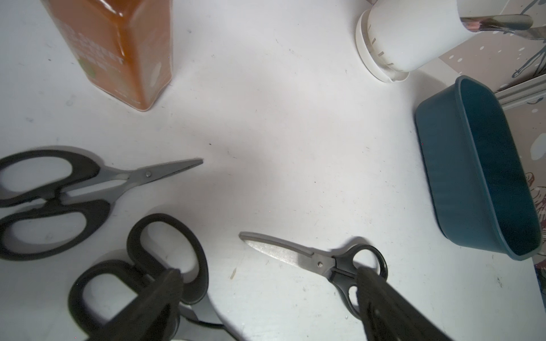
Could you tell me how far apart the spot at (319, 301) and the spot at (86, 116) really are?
~23.7 centimetres
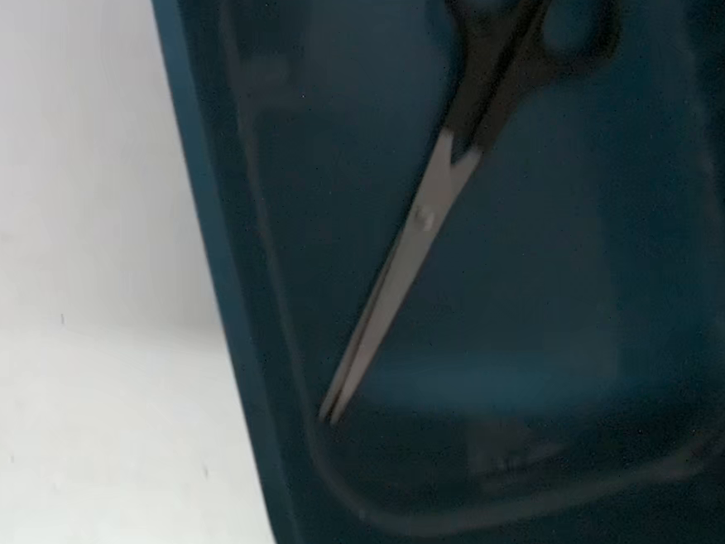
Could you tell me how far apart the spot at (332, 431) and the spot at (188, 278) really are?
~6.6 centimetres
